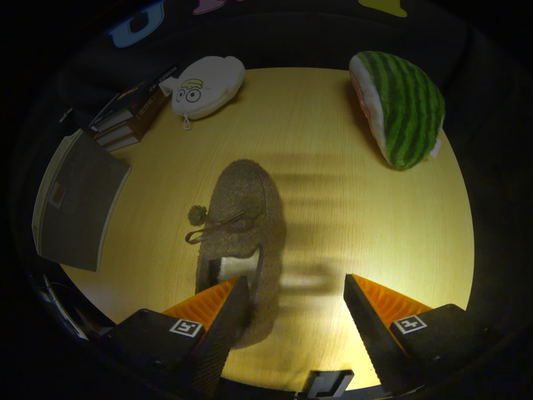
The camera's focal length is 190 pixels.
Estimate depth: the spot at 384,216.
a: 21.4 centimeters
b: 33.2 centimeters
a
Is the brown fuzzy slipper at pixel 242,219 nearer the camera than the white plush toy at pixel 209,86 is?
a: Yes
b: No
a
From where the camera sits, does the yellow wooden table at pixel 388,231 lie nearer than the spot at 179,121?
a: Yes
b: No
a
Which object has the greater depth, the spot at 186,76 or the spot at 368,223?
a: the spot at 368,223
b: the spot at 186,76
b
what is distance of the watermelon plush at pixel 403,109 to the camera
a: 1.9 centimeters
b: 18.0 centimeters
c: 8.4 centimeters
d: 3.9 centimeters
b
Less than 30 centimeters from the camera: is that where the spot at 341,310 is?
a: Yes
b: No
a
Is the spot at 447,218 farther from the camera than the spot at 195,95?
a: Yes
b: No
b
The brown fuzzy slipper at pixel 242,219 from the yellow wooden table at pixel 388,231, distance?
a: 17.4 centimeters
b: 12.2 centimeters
a
